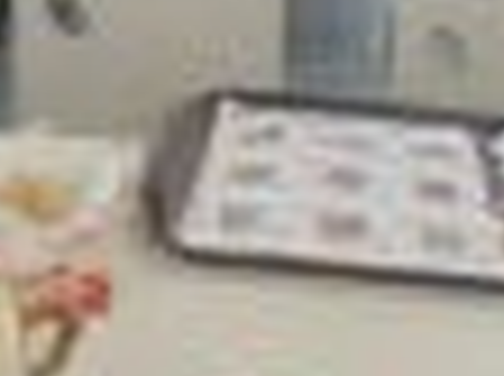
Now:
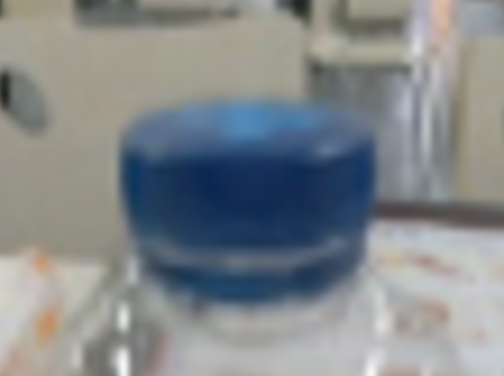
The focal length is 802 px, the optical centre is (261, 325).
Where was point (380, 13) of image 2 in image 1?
out of view
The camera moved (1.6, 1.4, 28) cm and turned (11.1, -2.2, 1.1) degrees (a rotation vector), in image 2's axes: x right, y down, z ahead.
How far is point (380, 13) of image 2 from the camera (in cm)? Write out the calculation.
Same point in image 1: out of view, so can't triangulate
Depth ≈ 316.7 cm
